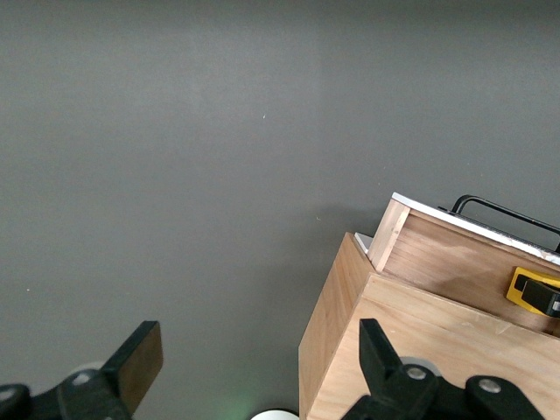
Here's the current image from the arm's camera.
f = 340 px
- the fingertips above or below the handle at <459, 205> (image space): below
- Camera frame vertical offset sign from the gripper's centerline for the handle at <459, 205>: up
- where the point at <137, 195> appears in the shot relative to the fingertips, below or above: above
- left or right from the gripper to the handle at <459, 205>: right
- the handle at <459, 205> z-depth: 17.8 inches
